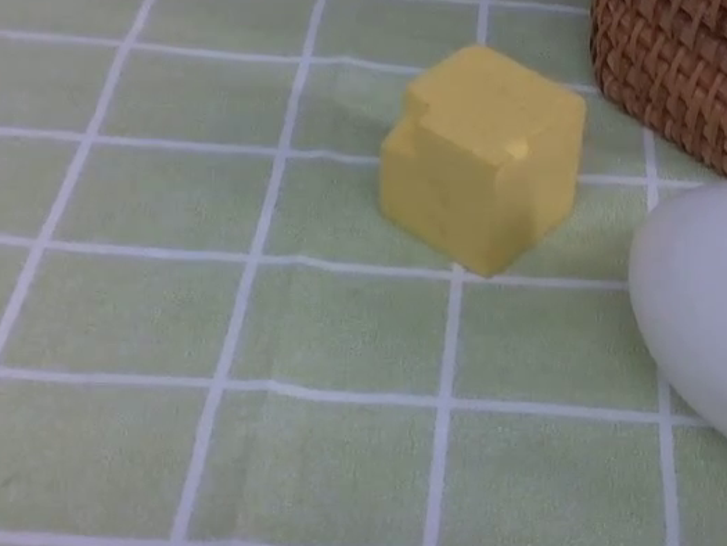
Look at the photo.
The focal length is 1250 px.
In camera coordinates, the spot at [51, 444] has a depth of 25.7 cm.
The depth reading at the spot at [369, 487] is 24.7 cm.
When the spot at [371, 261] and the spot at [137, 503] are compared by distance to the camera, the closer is the spot at [137, 503].
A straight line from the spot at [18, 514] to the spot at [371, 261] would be 9.4 cm long.
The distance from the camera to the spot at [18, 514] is 24.6 cm.
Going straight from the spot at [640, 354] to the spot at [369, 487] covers 6.8 cm.
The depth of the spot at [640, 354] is 27.0 cm.
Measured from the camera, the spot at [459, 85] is 28.0 cm away.
